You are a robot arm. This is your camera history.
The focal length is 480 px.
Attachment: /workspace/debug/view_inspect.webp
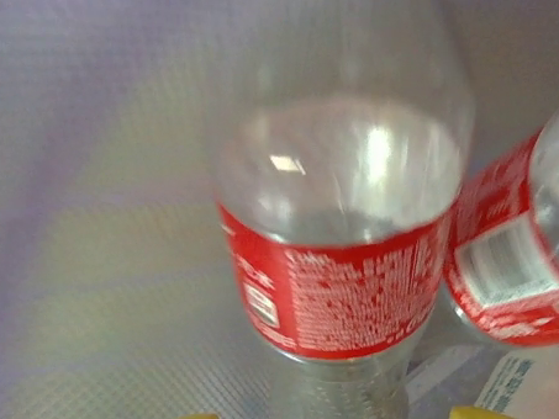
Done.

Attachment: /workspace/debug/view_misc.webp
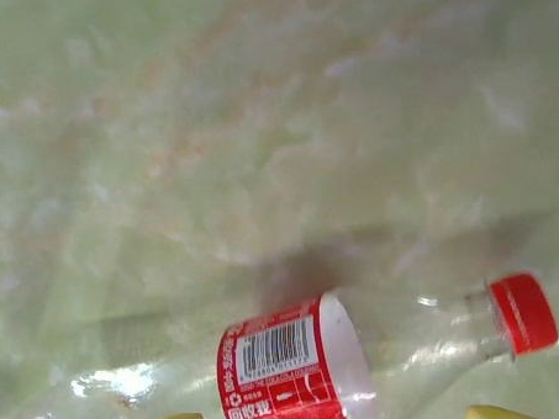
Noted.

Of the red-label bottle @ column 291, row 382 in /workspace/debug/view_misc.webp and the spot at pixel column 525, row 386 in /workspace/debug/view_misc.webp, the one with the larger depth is the spot at pixel column 525, row 386 in /workspace/debug/view_misc.webp.
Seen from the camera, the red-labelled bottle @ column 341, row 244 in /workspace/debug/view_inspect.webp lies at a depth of 10 centimeters.
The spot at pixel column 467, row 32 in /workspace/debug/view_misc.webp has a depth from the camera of 20 centimeters.
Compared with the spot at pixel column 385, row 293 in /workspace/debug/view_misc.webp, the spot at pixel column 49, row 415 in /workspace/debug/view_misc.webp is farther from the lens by 6 centimeters.
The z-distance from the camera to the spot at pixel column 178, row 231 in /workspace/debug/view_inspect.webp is 15 centimeters.
